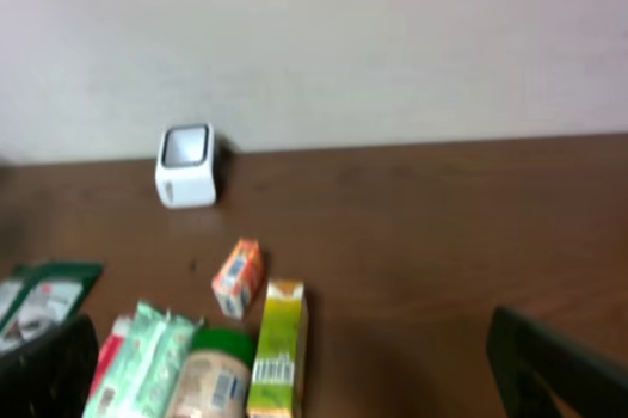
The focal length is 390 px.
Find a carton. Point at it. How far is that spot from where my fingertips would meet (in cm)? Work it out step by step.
Where the fingertips would meet: at (284, 343), depth ≈ 9.5 cm
Carton: at (277, 380), depth ≈ 32.2 cm
Ahead = object depth − fingertip depth = 32.2 − 9.5 = 22.7 cm
Right of the fingertips ≈ -0.6 cm
Down from the fingertips ≈ 11.4 cm
Distance = √(ahead² + right² + down²) = √(22.7² + (-0.6)² + 11.4²) = 25.4 cm
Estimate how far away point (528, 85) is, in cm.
59.0
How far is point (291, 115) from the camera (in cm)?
65.6
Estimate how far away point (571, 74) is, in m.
0.575
